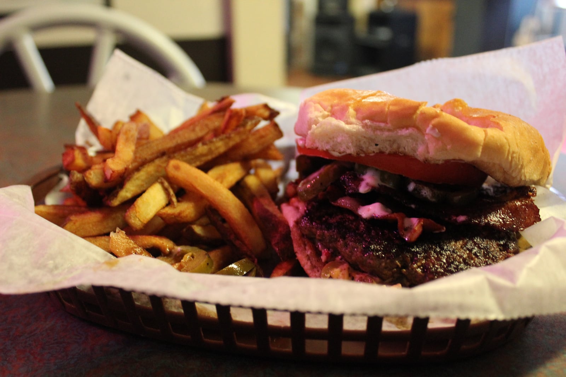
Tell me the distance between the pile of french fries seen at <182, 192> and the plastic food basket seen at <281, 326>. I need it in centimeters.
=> 13.0 centimeters
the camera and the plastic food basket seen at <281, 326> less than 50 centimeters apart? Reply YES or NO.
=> YES
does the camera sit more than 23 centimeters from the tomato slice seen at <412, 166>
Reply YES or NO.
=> YES
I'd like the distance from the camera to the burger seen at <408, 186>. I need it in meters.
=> Depth: 0.308 meters.
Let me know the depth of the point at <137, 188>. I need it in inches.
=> Roughly 13.0 inches.
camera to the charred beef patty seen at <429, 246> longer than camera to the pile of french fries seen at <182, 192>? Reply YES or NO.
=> NO
